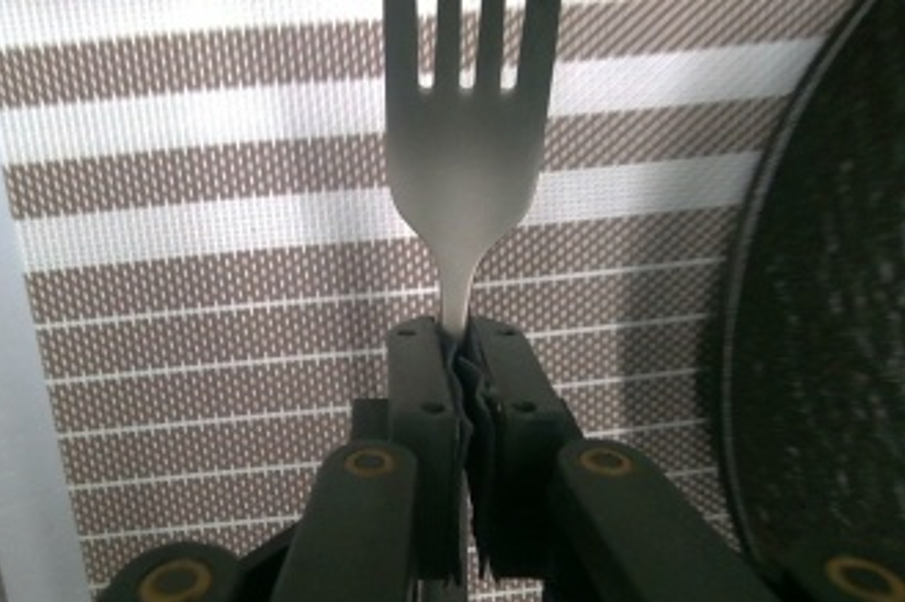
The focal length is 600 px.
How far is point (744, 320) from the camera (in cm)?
11.8
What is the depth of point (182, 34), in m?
0.121
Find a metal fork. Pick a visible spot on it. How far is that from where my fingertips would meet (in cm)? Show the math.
Where the fingertips would meet: pixel (445, 364), depth ≈ 11.2 cm
Metal fork: pixel (466, 133), depth ≈ 9.5 cm
Ahead = object depth - fingertip depth = 9.5 - 11.2 = -1.7 cm
Right of the fingertips ≈ 0.2 cm
Down from the fingertips ≈ -3.8 cm
Straight-line distance = √(ahead² + right² + down²) = √((-1.7)² + 0.2² + (-3.8)²) = 4.2 cm
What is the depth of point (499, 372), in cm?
8.3
